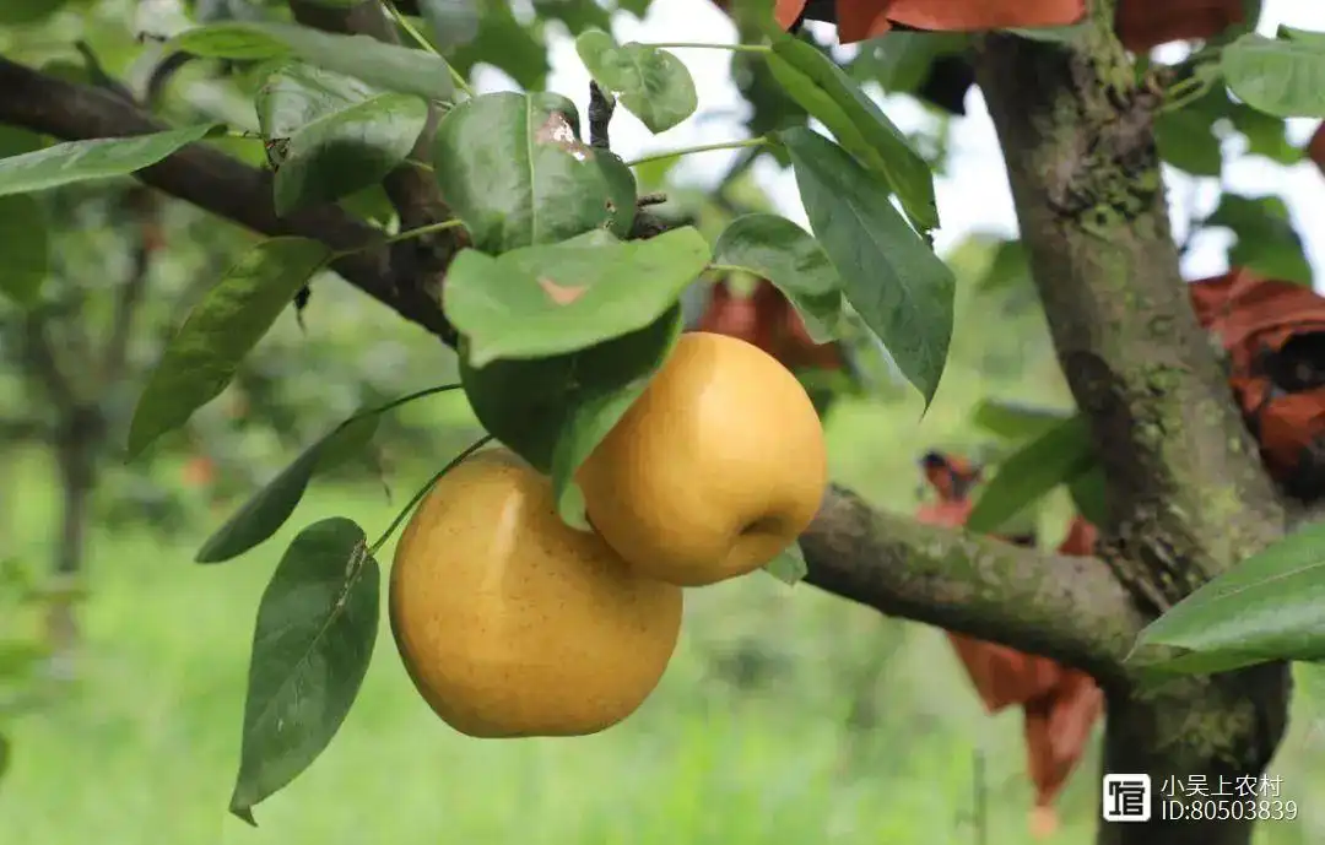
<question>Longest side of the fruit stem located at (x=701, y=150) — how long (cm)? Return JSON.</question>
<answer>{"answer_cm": 3.9}</answer>
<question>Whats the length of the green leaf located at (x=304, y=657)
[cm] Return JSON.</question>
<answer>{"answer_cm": 8.6}</answer>
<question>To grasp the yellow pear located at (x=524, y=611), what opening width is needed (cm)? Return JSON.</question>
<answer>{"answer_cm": 7.9}</answer>
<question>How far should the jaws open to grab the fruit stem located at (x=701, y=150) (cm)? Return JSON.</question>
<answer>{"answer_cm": 0.2}</answer>
